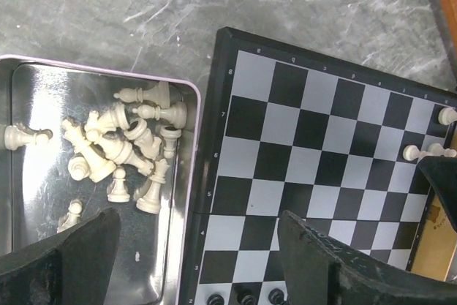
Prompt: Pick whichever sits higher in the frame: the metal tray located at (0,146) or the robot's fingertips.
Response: The metal tray located at (0,146).

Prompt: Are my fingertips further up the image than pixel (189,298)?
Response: Yes.

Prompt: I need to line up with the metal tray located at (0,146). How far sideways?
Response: Left by 12.1 cm.

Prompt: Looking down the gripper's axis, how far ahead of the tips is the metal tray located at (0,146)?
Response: 5.2 cm.

